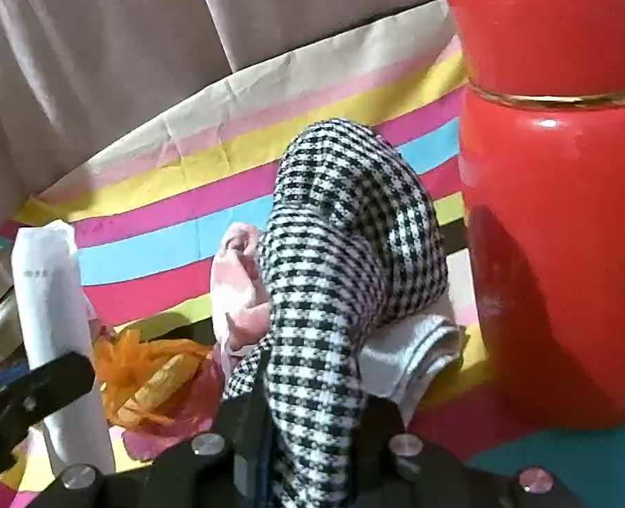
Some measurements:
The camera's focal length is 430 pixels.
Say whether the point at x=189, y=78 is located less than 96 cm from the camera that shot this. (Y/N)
Y

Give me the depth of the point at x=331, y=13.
48.2 cm

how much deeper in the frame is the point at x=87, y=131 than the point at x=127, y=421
23.8 cm

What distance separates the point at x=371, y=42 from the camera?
49.2 cm

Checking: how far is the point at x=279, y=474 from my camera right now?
8.0 cm

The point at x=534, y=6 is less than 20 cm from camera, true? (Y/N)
Y

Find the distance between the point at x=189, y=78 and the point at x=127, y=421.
42.4 cm

